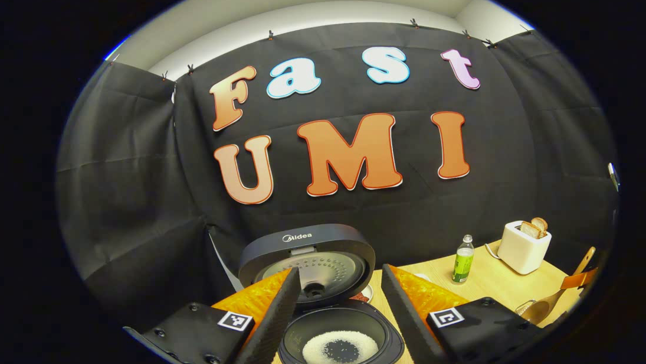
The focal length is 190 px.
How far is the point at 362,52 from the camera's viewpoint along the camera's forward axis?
1.968 feet

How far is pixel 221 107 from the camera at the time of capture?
0.763 meters

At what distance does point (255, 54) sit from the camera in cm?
69.3

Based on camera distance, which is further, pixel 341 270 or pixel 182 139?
pixel 182 139

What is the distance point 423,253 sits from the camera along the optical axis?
2.159 feet

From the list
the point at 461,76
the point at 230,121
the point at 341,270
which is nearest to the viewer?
the point at 341,270

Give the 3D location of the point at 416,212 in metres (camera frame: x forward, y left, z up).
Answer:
(0.645, -0.356, -0.130)

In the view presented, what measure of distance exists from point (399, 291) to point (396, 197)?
613 mm

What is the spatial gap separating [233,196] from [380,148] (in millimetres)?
686

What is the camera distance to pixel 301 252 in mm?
225

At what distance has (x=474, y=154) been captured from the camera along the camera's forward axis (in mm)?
550

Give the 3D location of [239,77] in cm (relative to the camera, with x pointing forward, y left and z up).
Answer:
(72.1, 41.6, 58.2)

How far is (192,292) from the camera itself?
590 mm

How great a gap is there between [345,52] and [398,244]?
94.1cm

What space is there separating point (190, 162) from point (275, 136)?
0.540 m

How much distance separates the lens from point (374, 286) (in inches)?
22.11

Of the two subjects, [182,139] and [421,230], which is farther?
[182,139]

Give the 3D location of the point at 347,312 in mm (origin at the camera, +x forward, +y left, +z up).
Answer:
(304, -46, -309)

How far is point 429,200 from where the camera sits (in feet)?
2.054

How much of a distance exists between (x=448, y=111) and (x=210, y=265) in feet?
4.594

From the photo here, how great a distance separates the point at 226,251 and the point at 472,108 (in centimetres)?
146.4

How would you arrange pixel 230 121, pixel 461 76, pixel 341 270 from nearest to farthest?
pixel 341 270
pixel 461 76
pixel 230 121

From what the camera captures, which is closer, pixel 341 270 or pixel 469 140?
pixel 341 270
